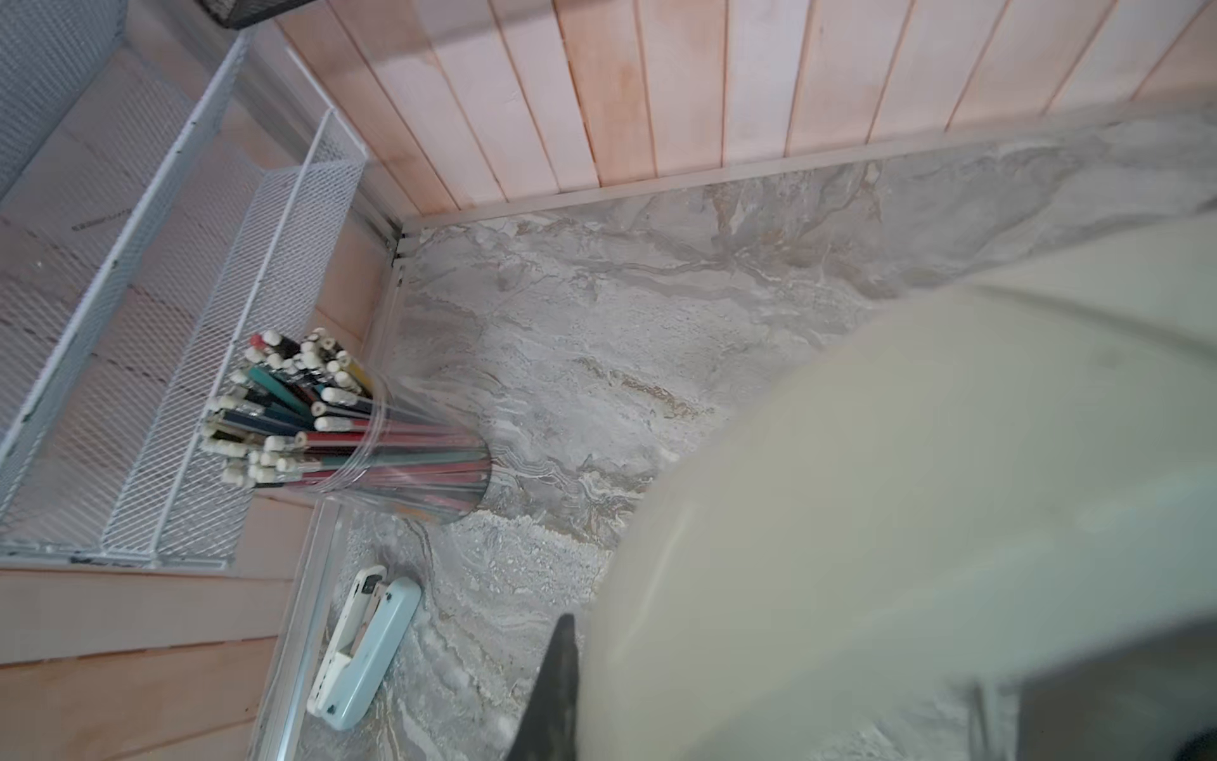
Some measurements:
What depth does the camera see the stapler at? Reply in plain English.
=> Along the camera's viewing axis, the stapler is 32.7 centimetres out.
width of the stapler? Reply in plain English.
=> The breadth of the stapler is about 5.0 centimetres.
